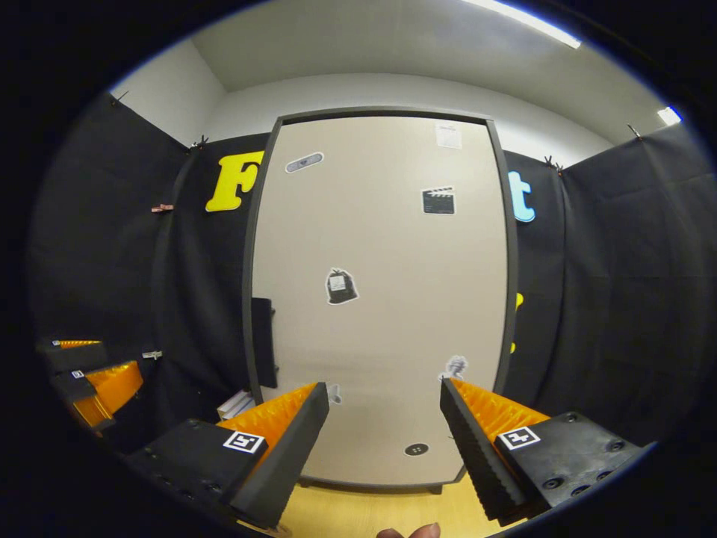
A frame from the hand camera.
(1) Is the spot at pixel x=235, y=305 more remote from the camera than the spot at pixel x=311, y=375?
(1) Yes
(2) No
Solution: 1
(2) Of the spot at pixel x=212, y=218 and the spot at pixel x=399, y=169, which has the smaller depth?
(1) the spot at pixel x=212, y=218
(2) the spot at pixel x=399, y=169
Solution: 2
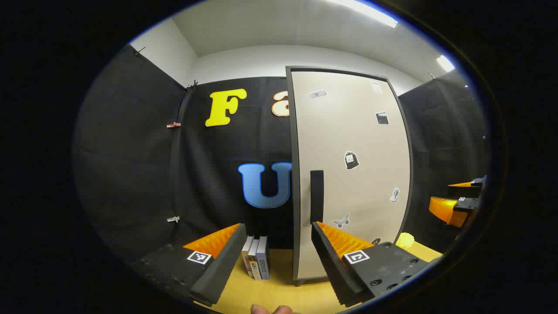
(3) Is the spot at pixel x=268, y=173 more remote from the camera than the dark vertical handle seen at x=317, y=196?
(1) Yes
(2) No
Solution: 1
(4) Of the cabinet door seen at x=348, y=174 and the spot at pixel x=281, y=151, which has the smaller depth?
(1) the cabinet door seen at x=348, y=174
(2) the spot at pixel x=281, y=151
Solution: 1
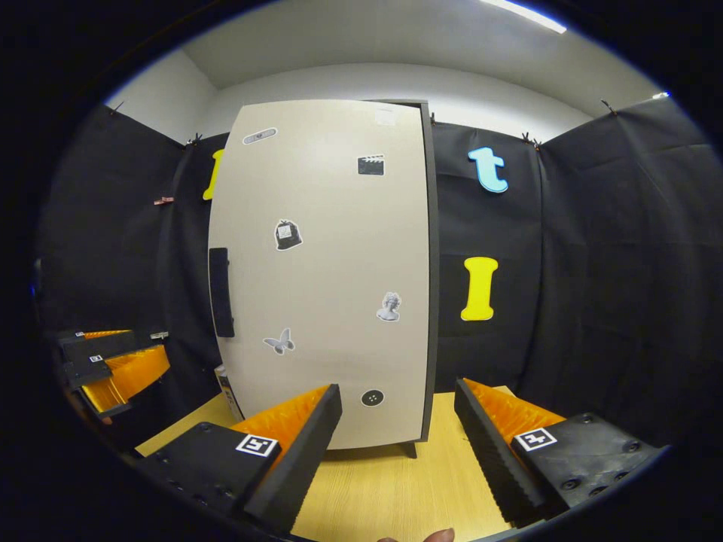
(5) Is the door seen at x=328, y=286 more remote from the camera than the spot at pixel x=507, y=376?
(1) Yes
(2) No
Solution: 2
(6) Of the spot at pixel x=529, y=229 and the spot at pixel x=357, y=120, which has the smaller depth?
(1) the spot at pixel x=357, y=120
(2) the spot at pixel x=529, y=229
Solution: 1
